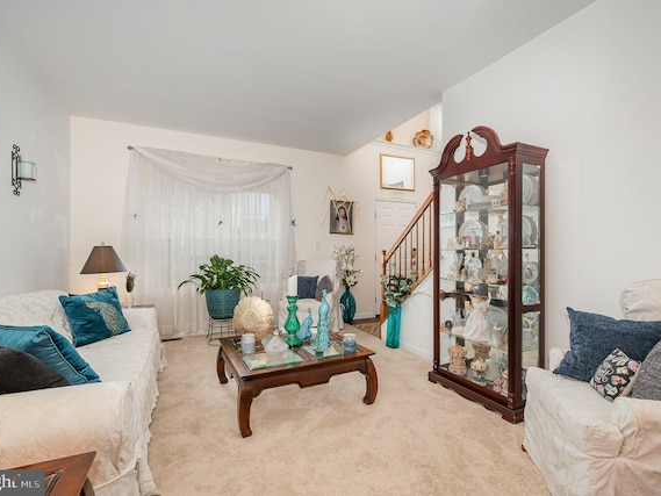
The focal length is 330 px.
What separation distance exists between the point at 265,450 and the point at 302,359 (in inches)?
22.7

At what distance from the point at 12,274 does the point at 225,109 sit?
2.42 meters

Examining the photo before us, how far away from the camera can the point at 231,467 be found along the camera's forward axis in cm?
177

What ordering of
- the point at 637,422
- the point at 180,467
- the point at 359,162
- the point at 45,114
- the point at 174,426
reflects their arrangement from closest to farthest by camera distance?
the point at 637,422, the point at 180,467, the point at 174,426, the point at 45,114, the point at 359,162

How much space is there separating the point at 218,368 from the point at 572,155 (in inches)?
124

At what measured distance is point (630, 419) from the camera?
1.27 metres

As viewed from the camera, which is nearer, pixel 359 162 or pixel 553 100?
pixel 553 100

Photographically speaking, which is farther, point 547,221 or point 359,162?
point 359,162

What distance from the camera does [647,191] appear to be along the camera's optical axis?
73.8 inches

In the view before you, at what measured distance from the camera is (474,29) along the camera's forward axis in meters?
2.30

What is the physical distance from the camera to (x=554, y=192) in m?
2.36

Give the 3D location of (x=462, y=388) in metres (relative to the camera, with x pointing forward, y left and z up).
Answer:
(2.58, -1.04, -1.10)

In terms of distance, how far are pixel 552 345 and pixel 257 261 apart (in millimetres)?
3628

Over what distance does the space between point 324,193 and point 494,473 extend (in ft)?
14.0

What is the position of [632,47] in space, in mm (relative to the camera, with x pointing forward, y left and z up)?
(1935, -1786, 1188)

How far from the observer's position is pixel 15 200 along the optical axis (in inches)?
101

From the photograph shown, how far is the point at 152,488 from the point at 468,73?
11.7ft

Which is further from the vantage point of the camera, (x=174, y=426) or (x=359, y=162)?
(x=359, y=162)

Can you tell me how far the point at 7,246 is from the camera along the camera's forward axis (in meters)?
2.44

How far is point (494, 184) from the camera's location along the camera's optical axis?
250 cm

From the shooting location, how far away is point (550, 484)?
5.10 feet

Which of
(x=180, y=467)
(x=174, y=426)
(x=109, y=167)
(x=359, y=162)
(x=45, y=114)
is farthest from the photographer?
(x=359, y=162)

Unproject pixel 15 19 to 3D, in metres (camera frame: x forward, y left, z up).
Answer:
(2.27, 2.11, 1.54)
